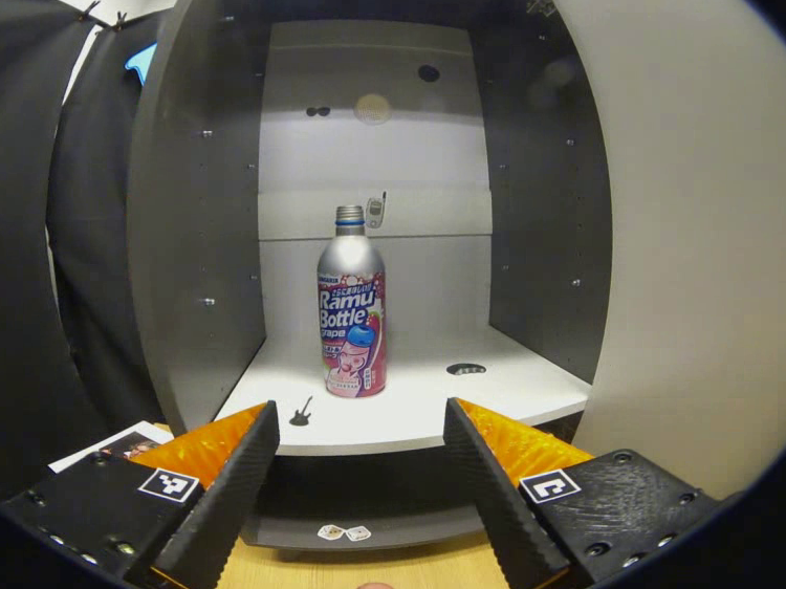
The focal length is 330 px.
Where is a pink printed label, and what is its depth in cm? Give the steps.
Position in the image: (349, 290)
Edges: (320, 335), (384, 334)
Size in the image = sqrt((384 - 320)^2 + (335 - 334)^2) = 64 px
Real size ≈ 5.7 cm
Distance = focal length * real size / size in the image = 330 * 5.7 / 64 = 29.4 cm
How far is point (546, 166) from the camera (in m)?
0.34
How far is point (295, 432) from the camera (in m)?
0.22
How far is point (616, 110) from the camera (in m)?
0.20
